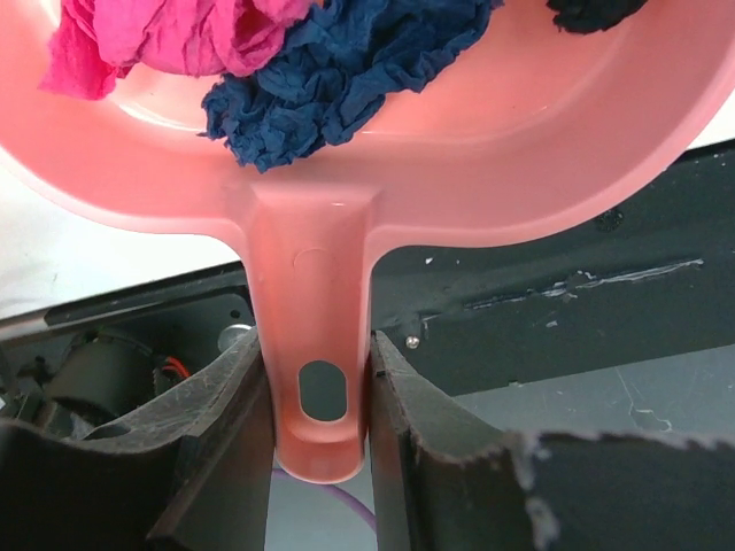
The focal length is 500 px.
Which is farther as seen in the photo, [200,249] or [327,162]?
[200,249]

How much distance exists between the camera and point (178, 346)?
315 mm

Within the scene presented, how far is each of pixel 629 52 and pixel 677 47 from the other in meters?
0.01

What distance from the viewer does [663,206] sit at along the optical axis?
277 millimetres

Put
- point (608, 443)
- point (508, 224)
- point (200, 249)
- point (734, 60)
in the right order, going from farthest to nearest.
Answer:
point (200, 249)
point (508, 224)
point (734, 60)
point (608, 443)

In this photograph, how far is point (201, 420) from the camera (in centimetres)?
7.7

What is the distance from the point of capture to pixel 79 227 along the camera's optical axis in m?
0.28

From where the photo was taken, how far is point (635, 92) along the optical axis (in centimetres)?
9.6

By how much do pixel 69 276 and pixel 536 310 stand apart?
0.29 meters

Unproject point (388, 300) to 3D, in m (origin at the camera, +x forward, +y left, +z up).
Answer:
(0.304, -0.012, -0.015)

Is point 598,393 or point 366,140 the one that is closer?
point 366,140

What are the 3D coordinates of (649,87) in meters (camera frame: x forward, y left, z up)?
(0.092, -0.051, 0.034)

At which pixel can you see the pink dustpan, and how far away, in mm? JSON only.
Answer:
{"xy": [495, 172], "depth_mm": 110}

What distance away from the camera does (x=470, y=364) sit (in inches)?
13.00

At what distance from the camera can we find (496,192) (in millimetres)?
105

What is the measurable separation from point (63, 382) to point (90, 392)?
19 millimetres

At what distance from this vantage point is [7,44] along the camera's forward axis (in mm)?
97

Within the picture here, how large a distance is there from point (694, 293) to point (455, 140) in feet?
0.85
